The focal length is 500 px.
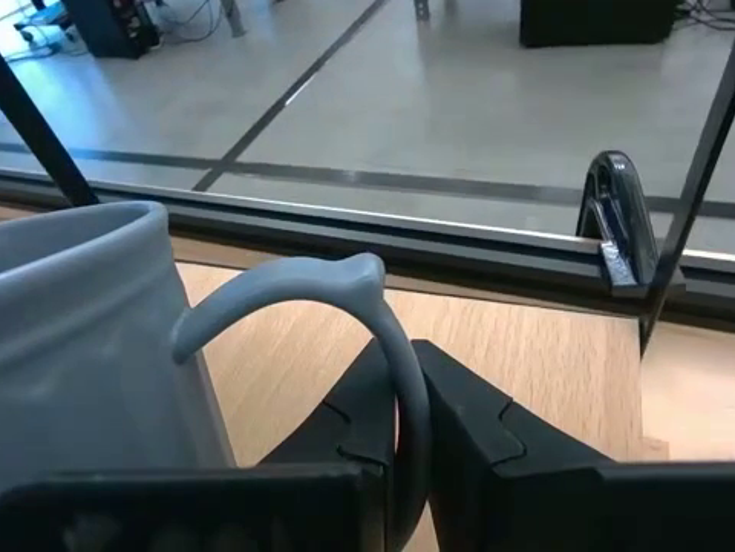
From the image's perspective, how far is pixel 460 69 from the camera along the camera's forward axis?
2209mm

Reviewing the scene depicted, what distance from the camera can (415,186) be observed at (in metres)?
1.700

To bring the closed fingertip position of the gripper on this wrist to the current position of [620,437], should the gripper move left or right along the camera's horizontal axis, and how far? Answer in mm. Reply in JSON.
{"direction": "right", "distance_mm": 55}

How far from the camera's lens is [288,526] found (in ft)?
0.115

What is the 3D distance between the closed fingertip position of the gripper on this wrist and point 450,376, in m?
0.024

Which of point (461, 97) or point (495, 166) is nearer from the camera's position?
point (495, 166)

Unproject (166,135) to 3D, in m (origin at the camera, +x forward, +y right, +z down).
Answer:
(2.286, -0.929, -0.647)

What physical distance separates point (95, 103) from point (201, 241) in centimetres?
295.6

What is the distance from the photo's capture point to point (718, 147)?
0.103 meters

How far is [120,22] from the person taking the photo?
2.956 m

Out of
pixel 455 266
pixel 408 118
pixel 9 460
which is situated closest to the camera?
pixel 9 460

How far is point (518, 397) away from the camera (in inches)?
5.55

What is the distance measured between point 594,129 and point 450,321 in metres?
1.829

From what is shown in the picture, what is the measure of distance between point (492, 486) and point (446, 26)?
2.846m

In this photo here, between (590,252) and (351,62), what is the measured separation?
2505mm

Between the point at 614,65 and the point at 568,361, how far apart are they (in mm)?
2271

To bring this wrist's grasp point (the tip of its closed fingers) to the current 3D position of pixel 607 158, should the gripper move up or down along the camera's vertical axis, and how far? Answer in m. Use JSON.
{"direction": "up", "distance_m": 0.069}

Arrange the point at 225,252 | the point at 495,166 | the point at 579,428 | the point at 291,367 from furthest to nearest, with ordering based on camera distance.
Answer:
1. the point at 495,166
2. the point at 225,252
3. the point at 291,367
4. the point at 579,428

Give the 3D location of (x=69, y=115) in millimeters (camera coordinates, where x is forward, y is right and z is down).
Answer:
(2667, -1612, -867)

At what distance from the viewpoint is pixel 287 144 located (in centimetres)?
203.4

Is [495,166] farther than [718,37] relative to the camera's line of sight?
No

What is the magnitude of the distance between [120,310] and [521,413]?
0.062m

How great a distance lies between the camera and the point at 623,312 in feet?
0.645

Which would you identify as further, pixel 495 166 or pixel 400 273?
pixel 495 166

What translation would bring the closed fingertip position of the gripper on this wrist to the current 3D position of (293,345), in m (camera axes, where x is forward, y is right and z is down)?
(0.060, -0.035, 0.006)

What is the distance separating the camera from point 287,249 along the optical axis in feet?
0.873

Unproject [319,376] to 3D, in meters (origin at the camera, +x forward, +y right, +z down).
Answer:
(0.159, -0.015, 0.032)
